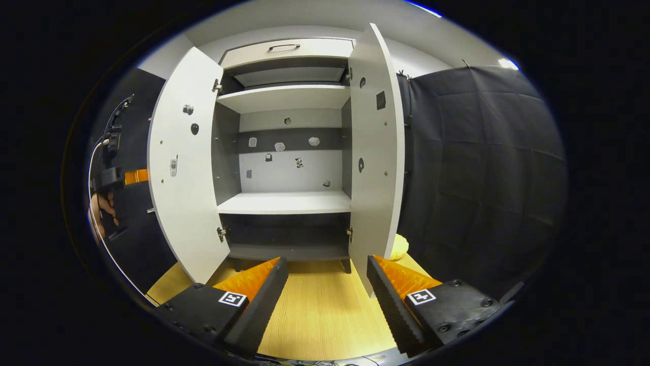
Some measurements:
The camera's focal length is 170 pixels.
Prompt: Checking: how far is the grey shoe cabinet at column 284, row 203 from the wooden floor at column 315, row 310 (centimetres)?
Response: 43.0

Prompt: Checking: how far is the spot at pixel column 403, row 147 from the spot at pixel column 224, row 150 (centimetres)?
Response: 62.7

Prompt: Checking: how far is the spot at pixel column 354, row 241 from the spot at pixel column 381, row 303 (centimetres)?
Response: 40.2

Prompt: Checking: how far is the spot at pixel column 270, row 120 from the spot at pixel column 419, row 98 (centimetres)?
Response: 110.0

Prompt: Find the distance between the grey shoe cabinet at column 284, row 203 and the camera. Answer in centimetres.
Response: 56.4

